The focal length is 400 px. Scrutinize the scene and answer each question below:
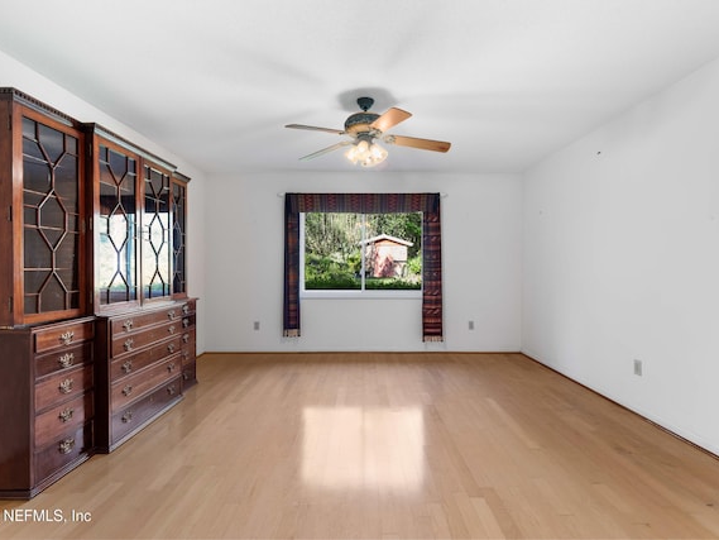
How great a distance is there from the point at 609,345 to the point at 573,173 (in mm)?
1742

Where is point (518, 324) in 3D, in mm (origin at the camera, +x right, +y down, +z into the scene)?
(2143, 732, 5382)

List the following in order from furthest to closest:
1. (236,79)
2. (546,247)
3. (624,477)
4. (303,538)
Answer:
(546,247) > (236,79) > (624,477) > (303,538)

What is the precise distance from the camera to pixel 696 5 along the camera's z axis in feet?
6.36

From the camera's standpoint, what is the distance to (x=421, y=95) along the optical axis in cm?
291

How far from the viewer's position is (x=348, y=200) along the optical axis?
17.1 ft

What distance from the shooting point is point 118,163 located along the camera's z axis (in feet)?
9.05

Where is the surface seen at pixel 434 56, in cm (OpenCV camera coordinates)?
(44, -127, 237)

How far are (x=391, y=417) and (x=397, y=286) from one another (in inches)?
102

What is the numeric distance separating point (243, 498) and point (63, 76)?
2878 millimetres

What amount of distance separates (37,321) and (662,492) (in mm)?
3375

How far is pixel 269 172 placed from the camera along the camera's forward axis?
17.2 ft

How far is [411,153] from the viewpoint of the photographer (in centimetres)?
439

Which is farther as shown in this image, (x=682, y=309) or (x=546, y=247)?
(x=546, y=247)

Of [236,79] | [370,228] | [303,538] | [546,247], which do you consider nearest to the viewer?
[303,538]

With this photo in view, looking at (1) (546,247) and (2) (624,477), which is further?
(1) (546,247)

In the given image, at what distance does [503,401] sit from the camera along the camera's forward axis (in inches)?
135

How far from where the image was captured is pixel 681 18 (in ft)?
6.67

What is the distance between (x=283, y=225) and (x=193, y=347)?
2065mm

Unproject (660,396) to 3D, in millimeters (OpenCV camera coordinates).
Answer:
(2178, 916, 2899)

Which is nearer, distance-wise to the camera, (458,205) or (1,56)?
(1,56)

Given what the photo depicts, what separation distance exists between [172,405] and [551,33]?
369 centimetres

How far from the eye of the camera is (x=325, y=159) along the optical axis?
15.3 feet
